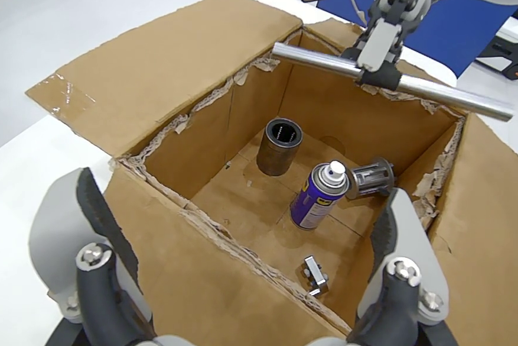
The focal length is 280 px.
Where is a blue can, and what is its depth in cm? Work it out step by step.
Pixel: (327, 184)
Edges: (304, 183), (333, 204)
Span in the image = √((333 − 304)² + (204 − 183)²) = 36 px
Physical span ≈ 3.9 cm
Distance = focal length × physical span ÷ span in the image = 280 × 3.9 ÷ 36 = 30.3 cm
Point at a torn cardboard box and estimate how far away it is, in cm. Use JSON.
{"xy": [180, 97], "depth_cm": 25.2}
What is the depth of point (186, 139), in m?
0.275
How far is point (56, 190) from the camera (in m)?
0.090
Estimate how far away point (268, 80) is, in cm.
36.5
